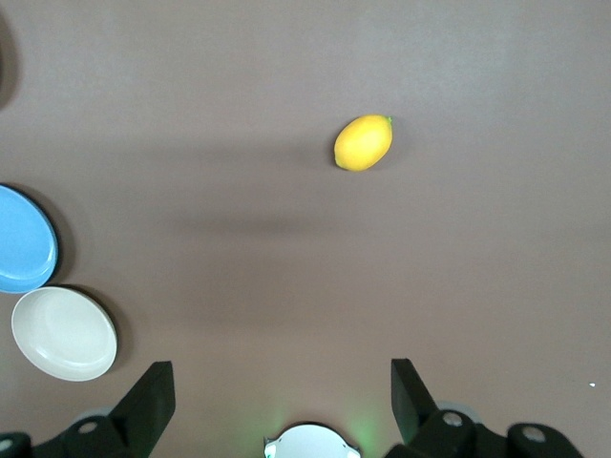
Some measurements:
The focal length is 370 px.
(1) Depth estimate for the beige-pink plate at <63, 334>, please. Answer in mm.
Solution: 657 millimeters
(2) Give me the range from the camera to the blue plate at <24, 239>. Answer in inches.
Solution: 23.7 inches
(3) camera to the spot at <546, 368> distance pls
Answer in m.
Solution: 0.603 meters
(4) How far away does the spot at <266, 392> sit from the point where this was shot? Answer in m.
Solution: 0.672 meters
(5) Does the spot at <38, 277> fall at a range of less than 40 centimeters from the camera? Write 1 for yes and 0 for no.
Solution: 0
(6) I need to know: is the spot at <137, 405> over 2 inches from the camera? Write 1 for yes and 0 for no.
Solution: 1
